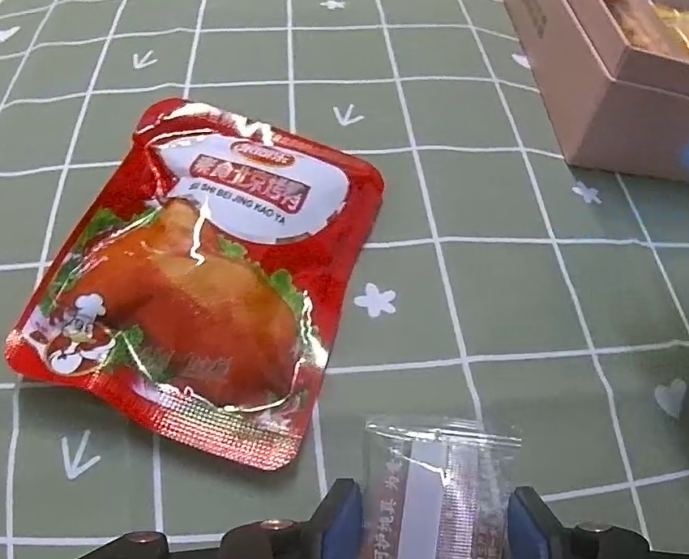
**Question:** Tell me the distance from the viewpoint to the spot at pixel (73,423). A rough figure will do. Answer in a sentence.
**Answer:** The camera sees the spot at pixel (73,423) at a depth of 17 cm.

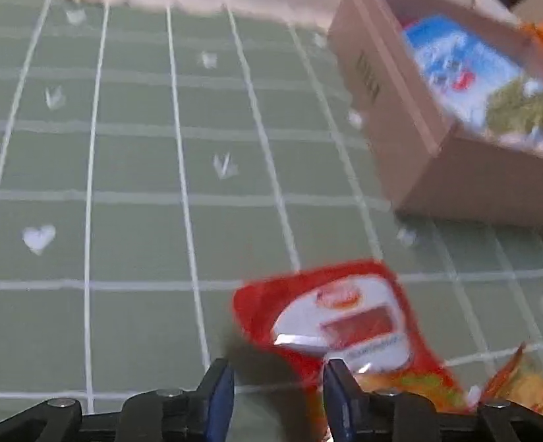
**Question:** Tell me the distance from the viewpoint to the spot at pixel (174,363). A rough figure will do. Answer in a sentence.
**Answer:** The camera sees the spot at pixel (174,363) at a depth of 19 cm.

